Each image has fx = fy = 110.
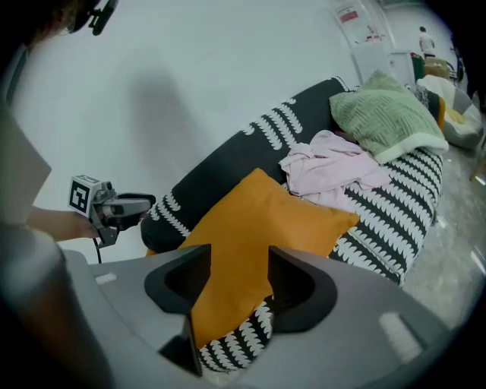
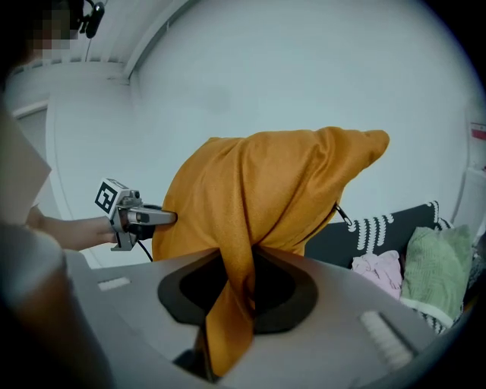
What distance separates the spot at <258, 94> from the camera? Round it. approximately 51 cm
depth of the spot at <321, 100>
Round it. approximately 40 cm
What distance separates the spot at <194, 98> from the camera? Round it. approximately 65 cm
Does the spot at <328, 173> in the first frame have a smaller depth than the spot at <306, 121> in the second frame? yes
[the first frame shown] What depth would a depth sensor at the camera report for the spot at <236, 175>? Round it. approximately 49 cm
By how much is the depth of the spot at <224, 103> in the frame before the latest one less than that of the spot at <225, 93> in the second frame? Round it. 15 cm
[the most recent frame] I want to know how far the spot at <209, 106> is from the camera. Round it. approximately 64 cm
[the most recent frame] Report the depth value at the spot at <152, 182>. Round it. approximately 117 cm
